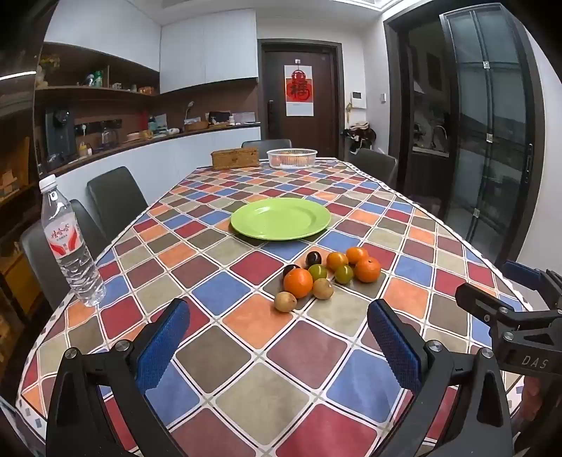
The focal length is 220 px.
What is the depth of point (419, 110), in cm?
203.9
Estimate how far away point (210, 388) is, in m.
0.174
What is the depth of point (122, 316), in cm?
25.0
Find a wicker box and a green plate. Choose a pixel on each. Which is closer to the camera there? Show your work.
Wicker box: pixel (241, 158), depth: about 108.9 cm
Green plate: pixel (276, 219), depth: about 49.9 cm
Comparison: 49.9 < 108.9
Closer to the camera: green plate
